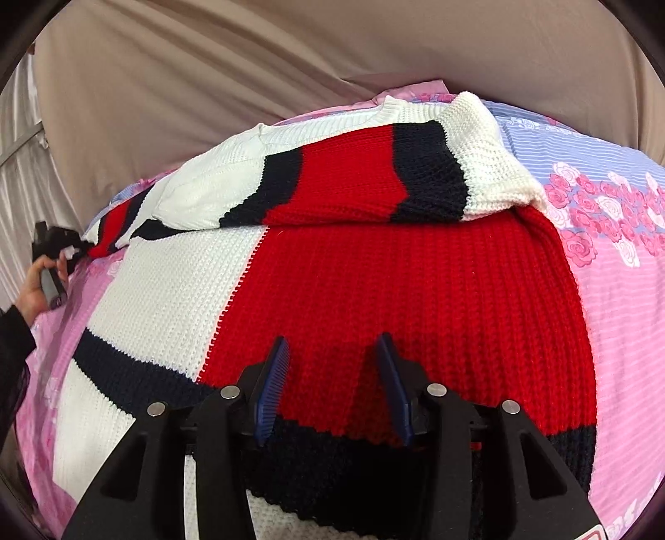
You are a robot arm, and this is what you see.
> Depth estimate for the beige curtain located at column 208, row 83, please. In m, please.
Approximately 0.355 m.
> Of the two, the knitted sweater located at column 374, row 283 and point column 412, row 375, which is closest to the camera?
Point column 412, row 375.
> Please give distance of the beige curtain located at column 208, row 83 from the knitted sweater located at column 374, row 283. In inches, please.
Approximately 20.4 in.
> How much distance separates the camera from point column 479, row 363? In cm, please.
Approximately 9.9 cm.
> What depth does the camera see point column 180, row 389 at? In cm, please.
Approximately 13.2 cm.
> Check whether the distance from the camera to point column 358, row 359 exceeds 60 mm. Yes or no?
Yes.
